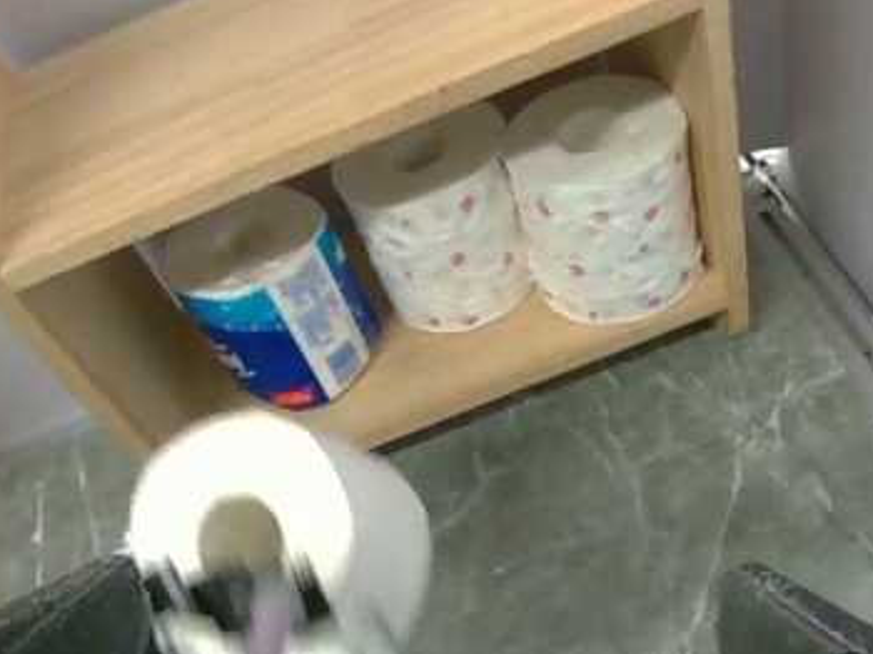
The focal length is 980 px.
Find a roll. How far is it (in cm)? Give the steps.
Position in the image: (594, 153)
Edge pixels: (581, 79), (637, 318)
Apparent span = √((637 - 581)² + (318 - 79)²) = 245 px
Physical span ≈ 15.1 cm
Depth = focal length × physical span / apparent span = 980 × 15.1 / 245 = 60.4 cm
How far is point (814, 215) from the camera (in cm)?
77.9
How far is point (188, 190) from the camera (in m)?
0.479
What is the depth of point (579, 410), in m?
0.692
